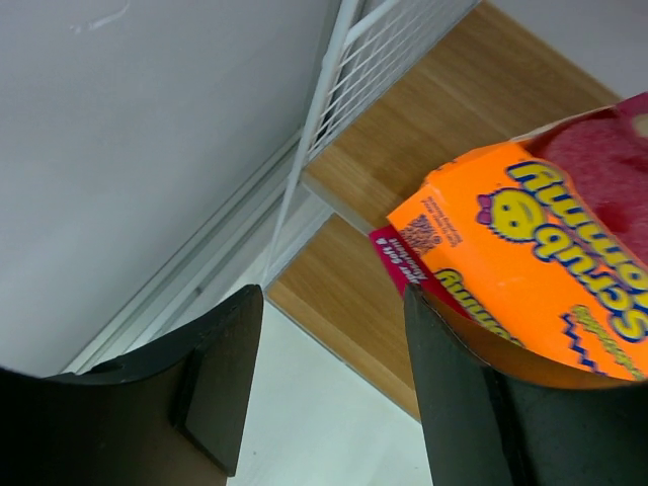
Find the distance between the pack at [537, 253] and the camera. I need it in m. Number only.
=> 0.138
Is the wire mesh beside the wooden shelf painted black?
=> No, the wire mesh is white rather than black.
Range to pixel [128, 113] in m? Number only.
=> 0.224
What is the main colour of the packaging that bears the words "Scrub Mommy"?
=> The packaging is mainly orange.
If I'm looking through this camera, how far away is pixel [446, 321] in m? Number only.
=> 0.103
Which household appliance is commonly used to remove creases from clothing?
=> An iron
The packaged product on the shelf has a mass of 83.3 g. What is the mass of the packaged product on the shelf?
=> The packaged product has a mass of 83.3 g.
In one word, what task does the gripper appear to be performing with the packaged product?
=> Grasping
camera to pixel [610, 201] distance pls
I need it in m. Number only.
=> 0.147
